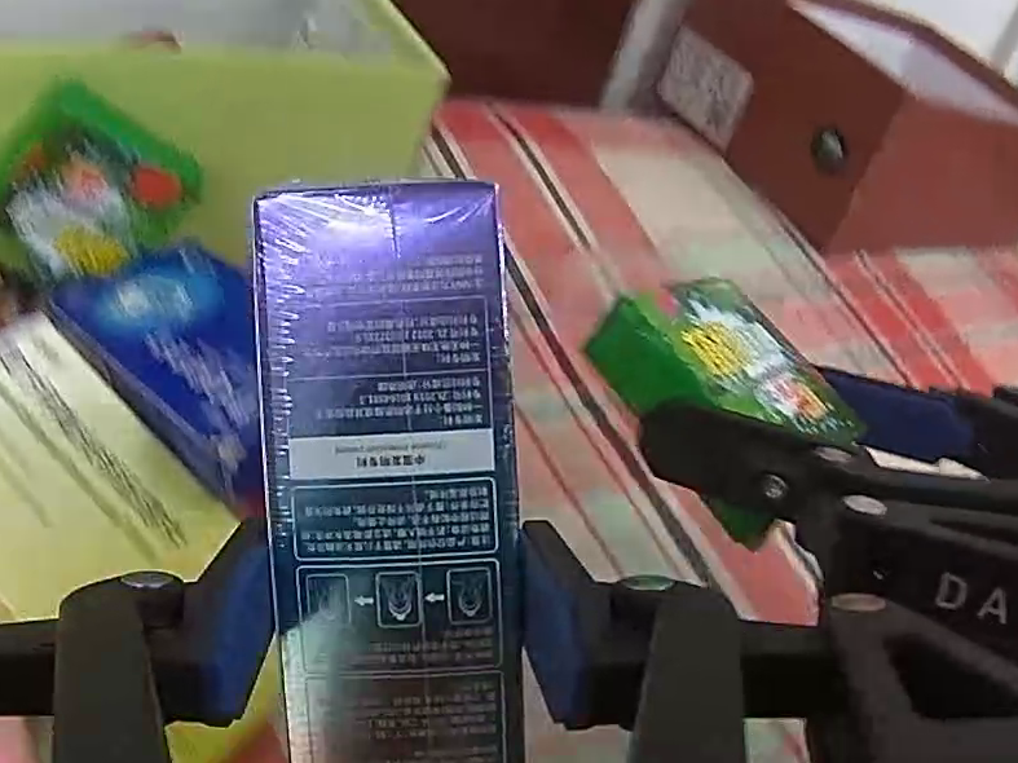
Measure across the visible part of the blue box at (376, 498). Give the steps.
Actual span ≈ 3.4 cm
Edge pixels: (267, 505), (516, 490)
Span in the image = √((516 − 267)² + (505 − 490)²) = 249 px
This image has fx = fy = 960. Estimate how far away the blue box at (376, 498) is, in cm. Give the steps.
Depth = focal length × actual span ÷ span in the image = 960 × 3.4 ÷ 249 = 13.1 cm
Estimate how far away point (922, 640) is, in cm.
7.8
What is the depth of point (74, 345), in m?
0.270
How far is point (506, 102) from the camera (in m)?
0.562
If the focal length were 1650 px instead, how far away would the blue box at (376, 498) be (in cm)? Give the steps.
Depth = focal length × actual span ÷ span in the image = 1650 × 3.4 ÷ 249 = 22.5 cm
